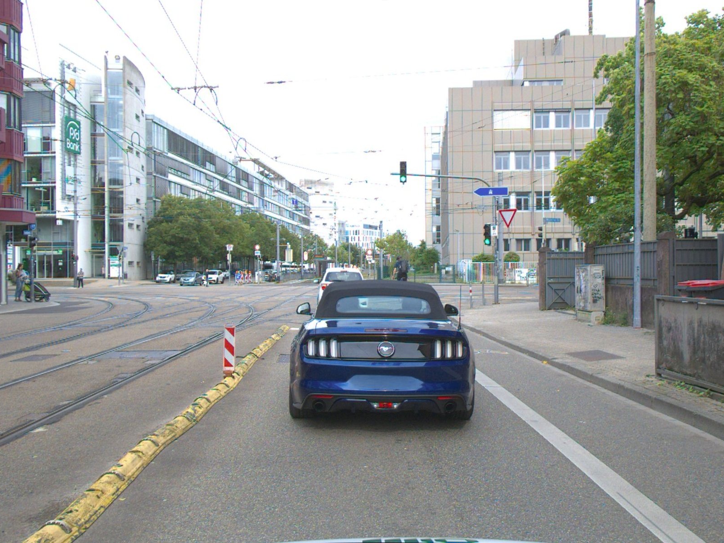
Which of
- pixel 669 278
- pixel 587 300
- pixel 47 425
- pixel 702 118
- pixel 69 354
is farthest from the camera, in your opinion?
pixel 702 118

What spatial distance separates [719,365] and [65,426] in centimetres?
694

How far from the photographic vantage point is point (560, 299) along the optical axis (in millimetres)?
23377

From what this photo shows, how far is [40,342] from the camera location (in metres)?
15.6

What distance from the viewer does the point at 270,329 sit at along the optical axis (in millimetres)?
18346

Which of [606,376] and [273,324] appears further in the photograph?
[273,324]

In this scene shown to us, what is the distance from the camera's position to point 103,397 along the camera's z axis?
8.80 metres

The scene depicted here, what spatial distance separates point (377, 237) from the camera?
256 ft

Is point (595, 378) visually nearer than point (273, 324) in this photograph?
Yes

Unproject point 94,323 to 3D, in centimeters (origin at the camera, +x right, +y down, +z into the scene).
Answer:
(-762, 141, 2107)

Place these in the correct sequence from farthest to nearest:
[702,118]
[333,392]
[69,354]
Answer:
[702,118] > [69,354] > [333,392]

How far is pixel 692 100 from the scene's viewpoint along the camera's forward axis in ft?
79.9

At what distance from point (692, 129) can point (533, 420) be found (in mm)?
19628

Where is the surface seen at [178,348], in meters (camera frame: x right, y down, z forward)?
(-3.55, 1.42, 14.24)

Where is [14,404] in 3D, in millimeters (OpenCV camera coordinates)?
(-3923, 1433, 8374)

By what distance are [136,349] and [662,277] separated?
1061cm

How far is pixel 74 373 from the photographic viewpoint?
1095 centimetres

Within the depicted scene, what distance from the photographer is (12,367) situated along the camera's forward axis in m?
11.7

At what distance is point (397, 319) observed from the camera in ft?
23.3

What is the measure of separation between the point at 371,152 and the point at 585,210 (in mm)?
8604

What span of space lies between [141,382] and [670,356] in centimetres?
696

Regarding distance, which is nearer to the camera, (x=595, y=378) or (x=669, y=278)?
(x=595, y=378)

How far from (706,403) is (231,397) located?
536cm
